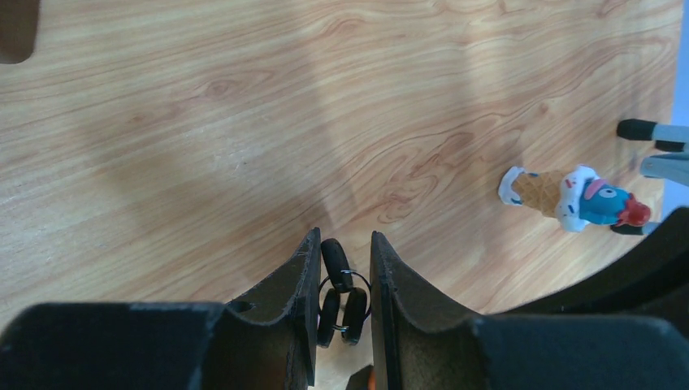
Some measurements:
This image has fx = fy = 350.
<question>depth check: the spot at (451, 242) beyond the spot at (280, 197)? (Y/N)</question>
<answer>Y</answer>
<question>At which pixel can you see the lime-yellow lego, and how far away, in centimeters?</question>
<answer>I don't see a lime-yellow lego.</answer>
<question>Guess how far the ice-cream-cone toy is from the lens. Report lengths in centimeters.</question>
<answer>~19.7cm</answer>
